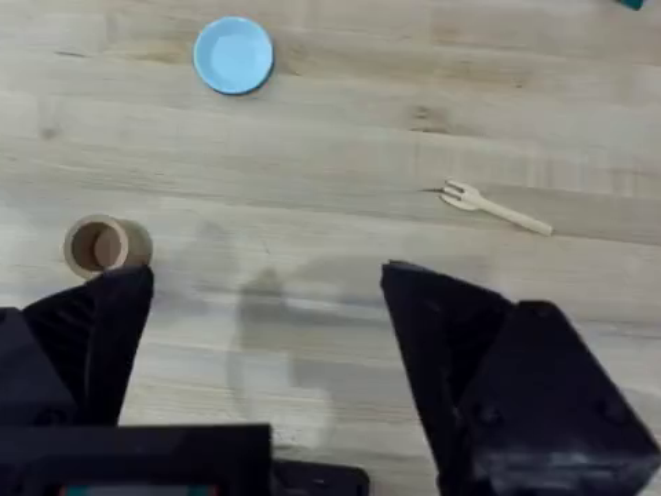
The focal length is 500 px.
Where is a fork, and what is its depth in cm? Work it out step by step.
Position in the image: (460, 194)
Endpoints: (441, 189), (551, 225)
Size in pixels = sqrt((551 - 441)^2 + (225 - 189)^2) = 116 px
Actual size ≈ 11.5 cm
Depth = focal length * actual size / size in pixels = 500 * 11.5 / 116 = 49.6 cm
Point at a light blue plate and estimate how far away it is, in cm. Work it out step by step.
Position in the image: (234, 46)
Endpoints: (193, 55), (273, 55)
Size in pixels = 273 - 193 = 80 px
Actual size ≈ 8.0 cm
Depth = focal length * actual size / size in pixels = 500 * 8.0 / 80 = 50.0 cm
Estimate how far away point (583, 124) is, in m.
0.507
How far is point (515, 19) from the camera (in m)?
0.515
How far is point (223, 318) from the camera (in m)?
0.496
